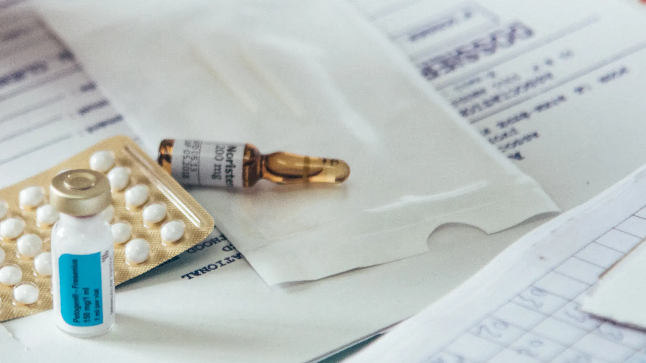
[request] The blister pack of pills at pixel (17, 239) is how far from the camera (centimetres)?
[reply] 42.0cm
[request] Give me the depth of the small vial with blue label. [centimetres]
[reply] 38.6cm
[request] What's the 3D distance the white paper packet at pixel (292, 102) to the white paper sheet at pixel (49, 112) (centimetres)?
[reply] 6.5cm
[request] Which is further into the scene, the white paper sheet at pixel (49, 112) or pixel (185, 313)?
[reply] the white paper sheet at pixel (49, 112)
